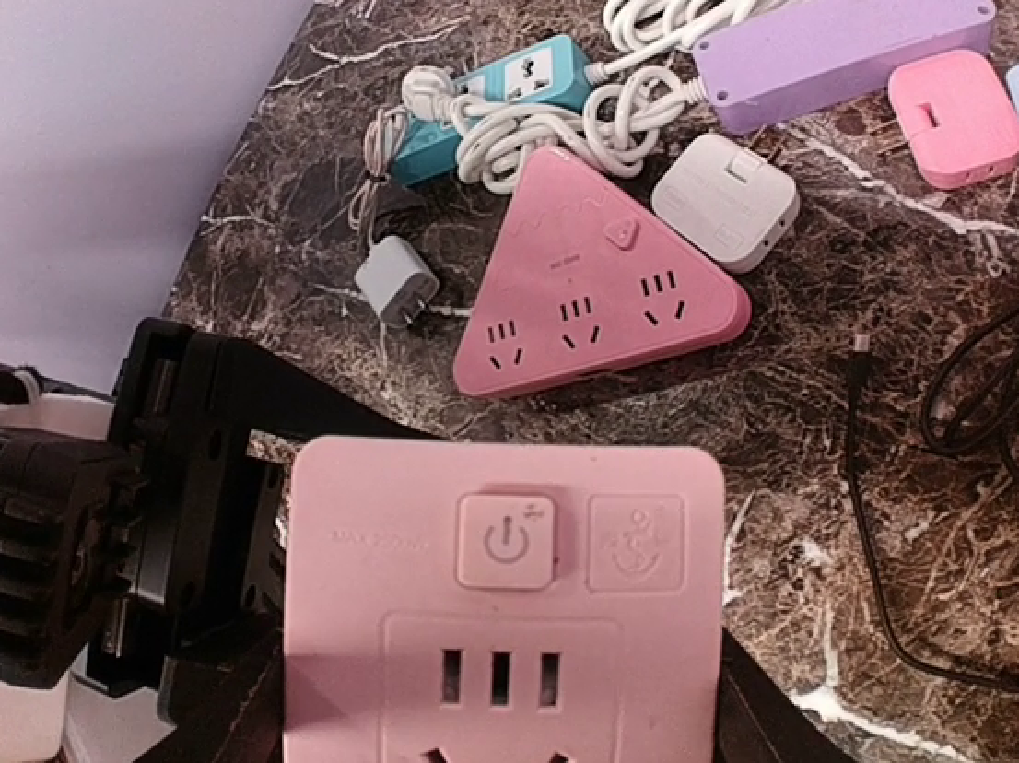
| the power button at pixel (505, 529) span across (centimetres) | 1.2 |
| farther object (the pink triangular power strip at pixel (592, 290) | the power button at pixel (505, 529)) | pink triangular power strip |
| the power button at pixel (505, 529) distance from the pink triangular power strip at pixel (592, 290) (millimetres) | 223 |
